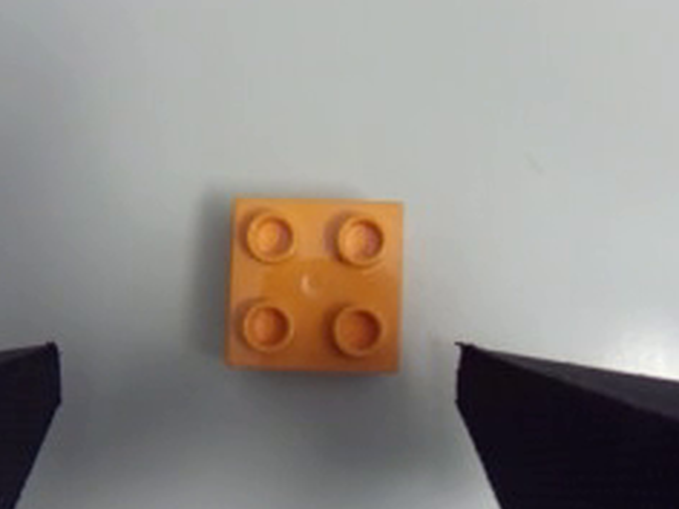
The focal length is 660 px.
Operator: Grasp planning: width of the orange brick?
(a) 0.8 inches
(b) 1.2 inches
(c) 0.5 inches
Robot: b
Operator: How much distance separates the camera from the orange brick?
(a) 4.6 inches
(b) 8.1 inches
Robot: a
